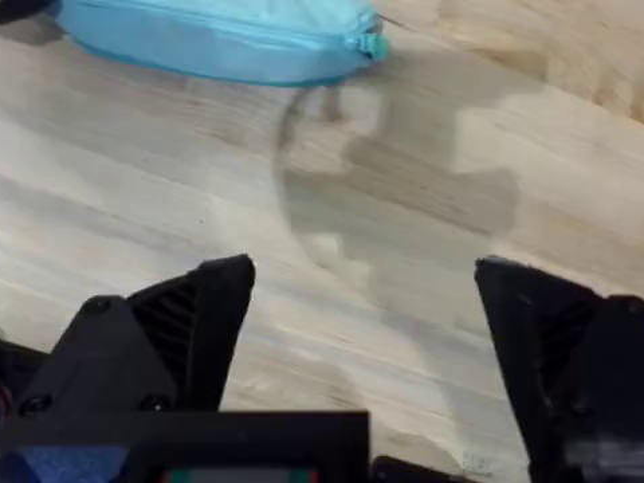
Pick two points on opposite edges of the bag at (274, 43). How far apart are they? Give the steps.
True size: about 21.1 cm
Opposite edges: (79, 43), (387, 43)
Apparent size = 387 - 79 = 308 px
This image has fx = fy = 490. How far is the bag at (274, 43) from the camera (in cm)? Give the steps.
Depth = focal length * true size / apparent size = 490 * 21.1 / 308 = 33.6 cm
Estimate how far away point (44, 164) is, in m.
0.41
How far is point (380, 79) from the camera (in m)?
0.40
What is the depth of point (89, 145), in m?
0.41
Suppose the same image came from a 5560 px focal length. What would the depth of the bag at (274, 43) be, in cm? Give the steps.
Depth = focal length * true size / apparent size = 5560 * 21.1 / 308 = 380.9 cm
